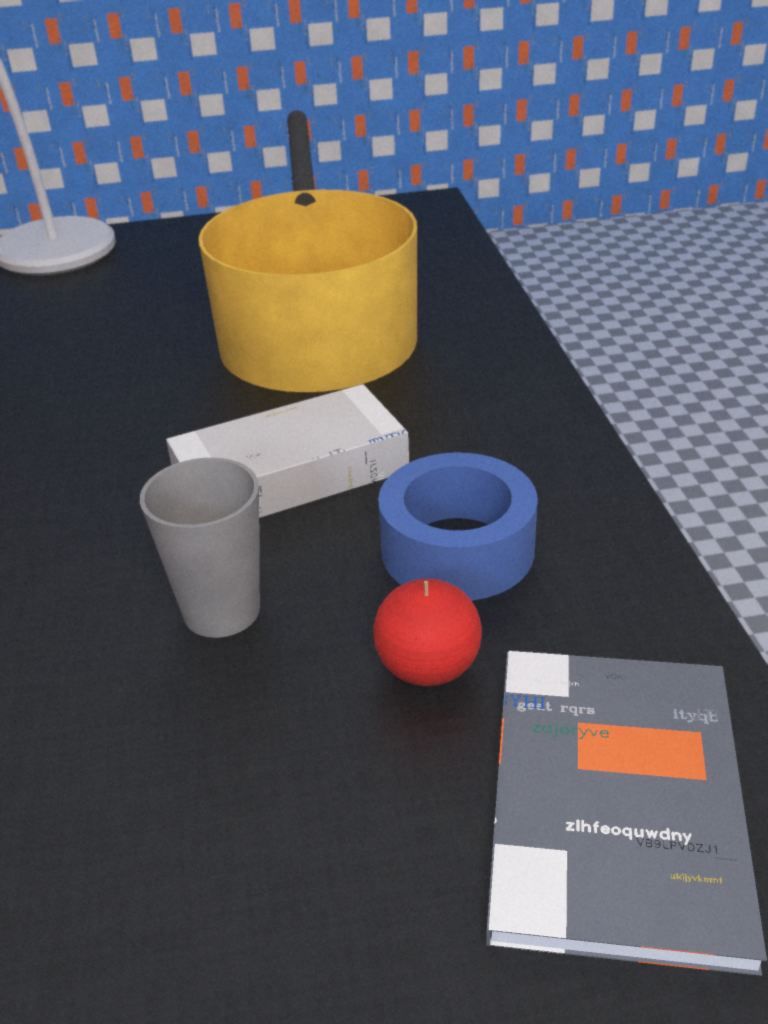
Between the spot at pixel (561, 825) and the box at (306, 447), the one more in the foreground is the spot at pixel (561, 825).
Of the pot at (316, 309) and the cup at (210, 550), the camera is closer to the cup.
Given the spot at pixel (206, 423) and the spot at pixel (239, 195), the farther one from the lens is the spot at pixel (239, 195).
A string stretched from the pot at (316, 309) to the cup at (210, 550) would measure 32.7 centimeters.
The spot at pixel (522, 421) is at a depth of 90.2 centimeters.
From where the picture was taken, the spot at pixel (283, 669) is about 67.9 centimeters away.
